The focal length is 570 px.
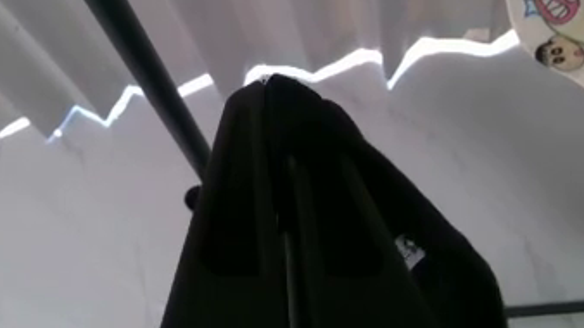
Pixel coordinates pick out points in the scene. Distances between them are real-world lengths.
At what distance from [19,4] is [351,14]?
0.695 metres

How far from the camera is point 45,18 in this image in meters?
1.084

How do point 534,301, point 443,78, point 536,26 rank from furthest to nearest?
point 443,78 > point 534,301 > point 536,26

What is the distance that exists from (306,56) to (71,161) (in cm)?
63.7

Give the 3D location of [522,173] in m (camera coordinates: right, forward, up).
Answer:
(0.456, 1.189, -0.016)

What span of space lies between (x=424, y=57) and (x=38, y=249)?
3.304 ft

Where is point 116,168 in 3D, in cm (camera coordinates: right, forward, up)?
(-42.6, 132.8, -1.1)

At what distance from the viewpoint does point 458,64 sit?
130.7 centimetres

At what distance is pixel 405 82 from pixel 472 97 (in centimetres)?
14.7

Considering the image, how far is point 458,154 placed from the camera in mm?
1226

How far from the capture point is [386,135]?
1270mm

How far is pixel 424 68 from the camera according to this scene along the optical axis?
1.320 metres

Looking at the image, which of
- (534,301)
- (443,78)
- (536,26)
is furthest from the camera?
(443,78)

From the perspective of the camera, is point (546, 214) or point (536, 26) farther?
point (546, 214)

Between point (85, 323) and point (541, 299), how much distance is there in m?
0.901

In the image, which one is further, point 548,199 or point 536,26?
point 548,199

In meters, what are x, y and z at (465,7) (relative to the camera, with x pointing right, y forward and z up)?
(0.374, 1.246, 0.342)

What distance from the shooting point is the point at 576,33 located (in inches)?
20.21

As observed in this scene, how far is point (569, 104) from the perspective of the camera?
48.35 inches

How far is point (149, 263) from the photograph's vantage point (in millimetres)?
1227

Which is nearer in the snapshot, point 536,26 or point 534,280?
point 536,26

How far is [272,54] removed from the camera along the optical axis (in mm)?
1303

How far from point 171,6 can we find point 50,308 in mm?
716
